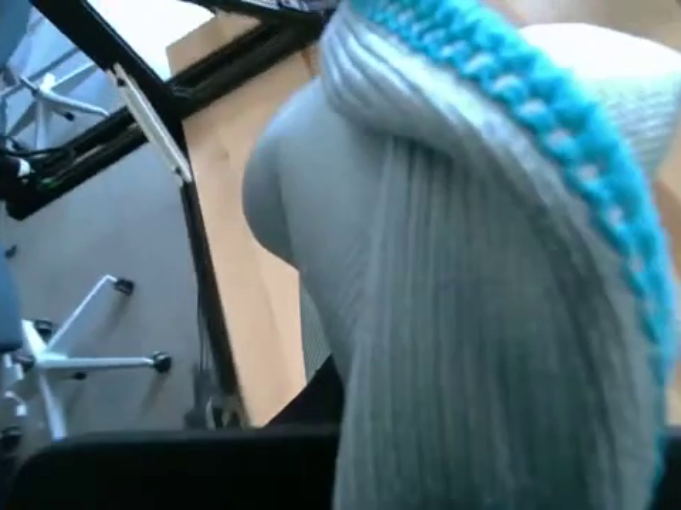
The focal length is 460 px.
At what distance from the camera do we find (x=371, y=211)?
68mm

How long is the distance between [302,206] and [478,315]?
0.037 metres

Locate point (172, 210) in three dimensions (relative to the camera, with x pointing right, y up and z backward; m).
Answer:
(-0.643, 0.171, -1.779)

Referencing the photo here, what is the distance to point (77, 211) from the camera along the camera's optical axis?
2.006m

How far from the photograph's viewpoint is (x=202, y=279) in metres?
0.497

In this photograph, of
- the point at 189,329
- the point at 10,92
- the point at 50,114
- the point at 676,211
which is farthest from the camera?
the point at 10,92

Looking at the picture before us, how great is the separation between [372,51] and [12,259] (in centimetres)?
243.4

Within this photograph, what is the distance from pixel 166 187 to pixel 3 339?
0.929m

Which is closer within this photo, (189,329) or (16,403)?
(16,403)

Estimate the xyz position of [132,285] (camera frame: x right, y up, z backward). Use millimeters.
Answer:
(-749, -110, -1677)

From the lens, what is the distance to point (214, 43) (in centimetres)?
65.4

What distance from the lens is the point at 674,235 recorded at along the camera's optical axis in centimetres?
34.1

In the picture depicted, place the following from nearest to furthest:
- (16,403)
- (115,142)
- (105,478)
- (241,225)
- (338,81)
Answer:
(105,478)
(338,81)
(241,225)
(115,142)
(16,403)

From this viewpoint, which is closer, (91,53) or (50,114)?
(91,53)

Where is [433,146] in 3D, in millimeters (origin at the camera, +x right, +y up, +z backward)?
(12, 14, -60)

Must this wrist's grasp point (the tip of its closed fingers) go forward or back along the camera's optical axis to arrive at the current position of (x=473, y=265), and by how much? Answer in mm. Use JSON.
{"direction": "back", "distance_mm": 50}

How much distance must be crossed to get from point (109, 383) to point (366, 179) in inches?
66.96

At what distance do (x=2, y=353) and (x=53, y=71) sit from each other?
1551 millimetres

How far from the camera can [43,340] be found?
5.447ft

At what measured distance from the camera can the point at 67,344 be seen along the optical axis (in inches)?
63.39

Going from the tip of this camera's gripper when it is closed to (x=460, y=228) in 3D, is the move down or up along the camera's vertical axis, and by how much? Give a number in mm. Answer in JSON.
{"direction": "up", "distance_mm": 22}

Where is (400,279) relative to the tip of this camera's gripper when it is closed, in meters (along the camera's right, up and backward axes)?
(-0.006, 0.016, 0.046)

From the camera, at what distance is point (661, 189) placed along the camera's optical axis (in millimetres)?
359

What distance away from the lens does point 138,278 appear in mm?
1685

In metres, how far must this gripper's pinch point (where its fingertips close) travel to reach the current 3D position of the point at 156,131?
0.537

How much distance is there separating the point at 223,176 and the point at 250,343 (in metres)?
0.219

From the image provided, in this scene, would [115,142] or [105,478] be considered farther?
[115,142]
